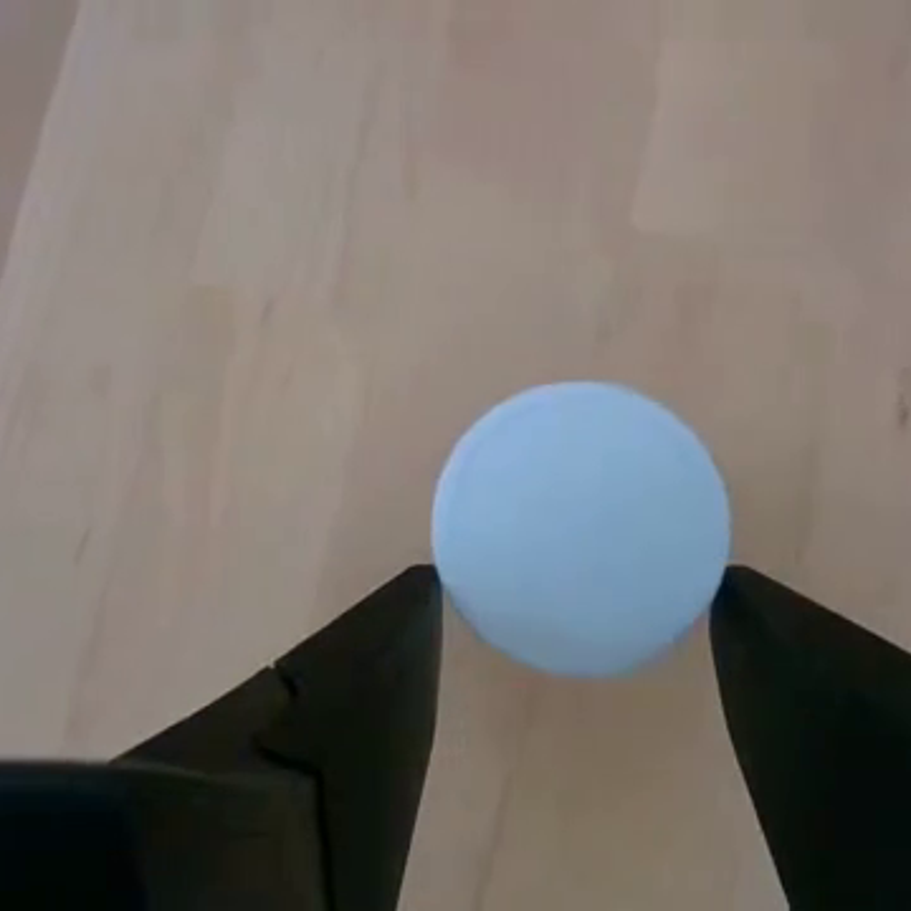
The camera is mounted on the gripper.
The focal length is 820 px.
To fit around the white pill bottle, the fingers should spread 1.4 in.
